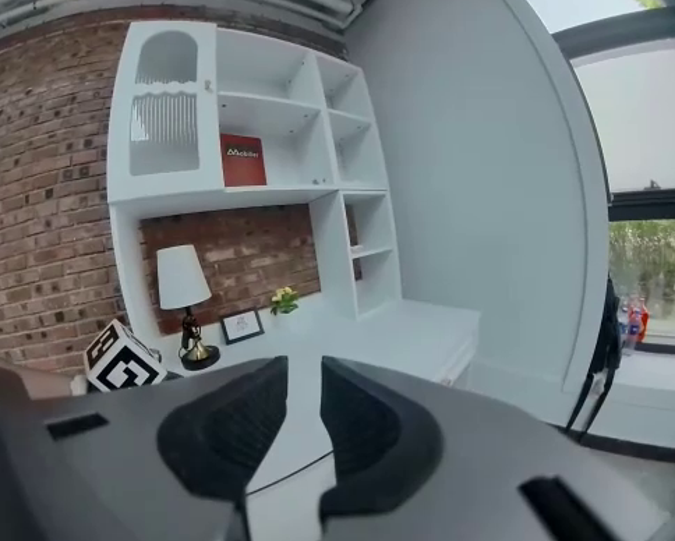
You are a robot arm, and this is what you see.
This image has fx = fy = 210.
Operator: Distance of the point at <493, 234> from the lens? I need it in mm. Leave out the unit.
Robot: 864
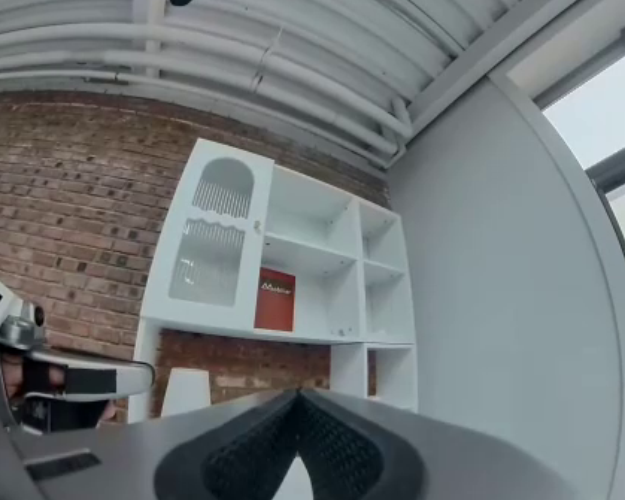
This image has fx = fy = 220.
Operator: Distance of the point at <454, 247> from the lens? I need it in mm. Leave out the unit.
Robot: 1138
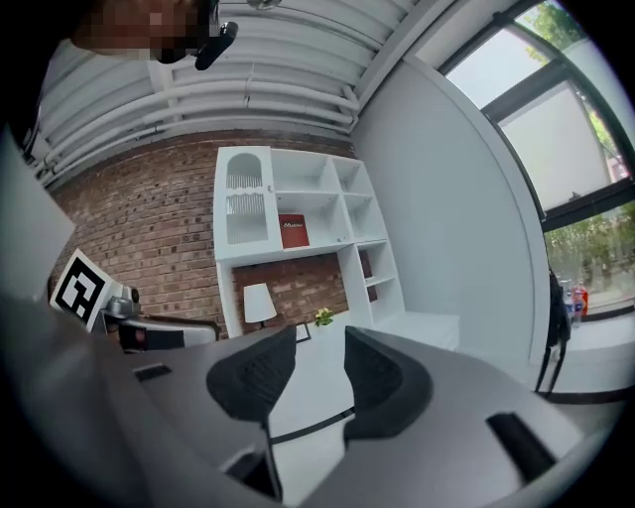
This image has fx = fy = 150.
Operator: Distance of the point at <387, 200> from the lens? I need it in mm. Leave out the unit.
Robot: 1242
